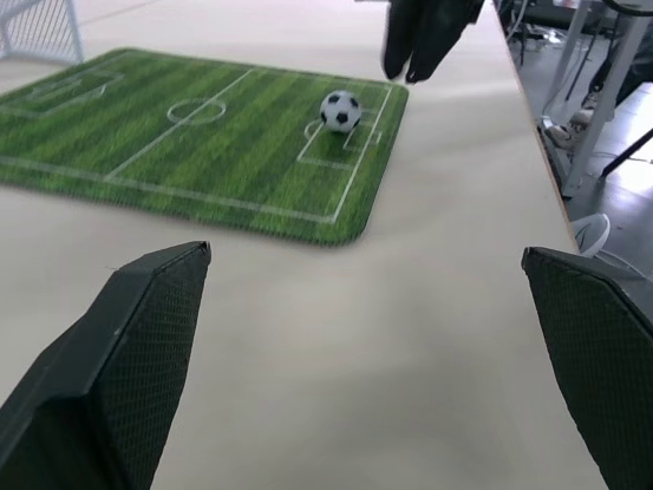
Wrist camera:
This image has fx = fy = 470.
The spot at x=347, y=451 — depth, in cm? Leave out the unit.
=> 11.3
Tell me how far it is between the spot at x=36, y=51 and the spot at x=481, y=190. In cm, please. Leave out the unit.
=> 32.0
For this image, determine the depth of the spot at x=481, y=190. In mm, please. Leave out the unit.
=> 216
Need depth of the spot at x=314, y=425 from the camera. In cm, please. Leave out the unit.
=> 11.8
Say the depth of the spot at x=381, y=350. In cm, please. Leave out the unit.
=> 13.8
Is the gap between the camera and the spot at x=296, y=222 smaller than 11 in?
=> yep
